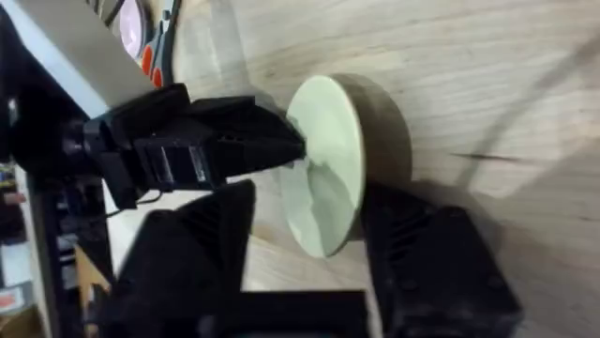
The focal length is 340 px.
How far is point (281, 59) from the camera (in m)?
0.266
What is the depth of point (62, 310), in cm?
185.1
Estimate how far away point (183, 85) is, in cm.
27.6
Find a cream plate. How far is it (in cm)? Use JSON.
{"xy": [323, 179], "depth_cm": 21.4}
